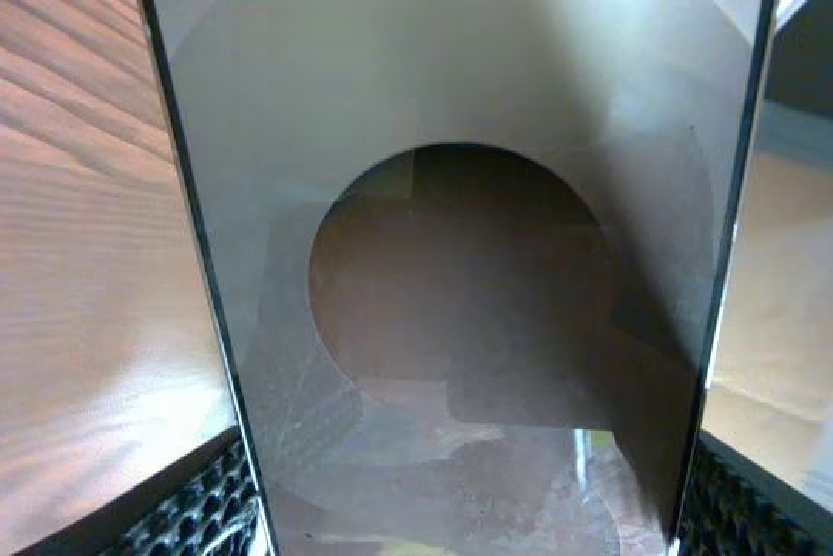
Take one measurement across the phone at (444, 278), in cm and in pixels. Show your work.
True span ≈ 7.8 cm
Edge pixels: (207, 278), (724, 278)
Span in the image = 724 - 207 = 517 px
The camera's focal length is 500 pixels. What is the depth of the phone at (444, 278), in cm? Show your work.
Distance from the camera = focal length × true span / span in the image = 500 × 7.8 / 517 = 7.5 cm
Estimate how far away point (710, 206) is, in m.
0.070
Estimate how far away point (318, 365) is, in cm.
8.2
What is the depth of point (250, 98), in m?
0.067
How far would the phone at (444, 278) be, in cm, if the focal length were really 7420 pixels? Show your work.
Distance from the camera = focal length × true span / span in the image = 7420 × 7.8 / 517 = 111.9 cm
